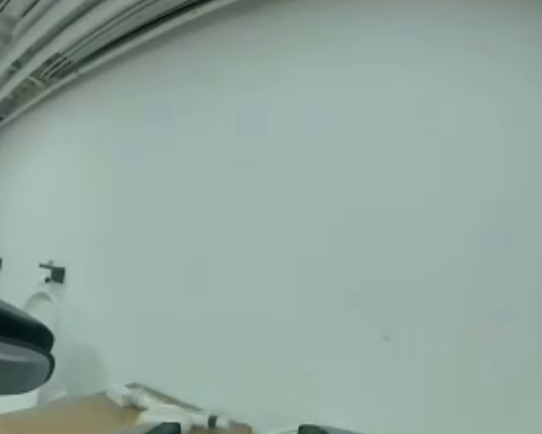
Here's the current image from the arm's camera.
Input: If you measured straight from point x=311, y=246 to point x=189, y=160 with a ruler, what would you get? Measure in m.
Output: They're about 0.68 m apart.
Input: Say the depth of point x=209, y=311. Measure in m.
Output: It's 1.05 m away.
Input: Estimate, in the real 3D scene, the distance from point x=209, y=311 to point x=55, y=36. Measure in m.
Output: About 2.01 m.
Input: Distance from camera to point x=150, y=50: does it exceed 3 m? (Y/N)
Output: N
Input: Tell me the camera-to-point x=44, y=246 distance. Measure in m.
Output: The camera is 1.61 m from point x=44, y=246.
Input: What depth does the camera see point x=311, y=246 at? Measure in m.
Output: Around 0.99 m.
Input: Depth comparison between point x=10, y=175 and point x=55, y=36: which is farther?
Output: Farther: point x=10, y=175
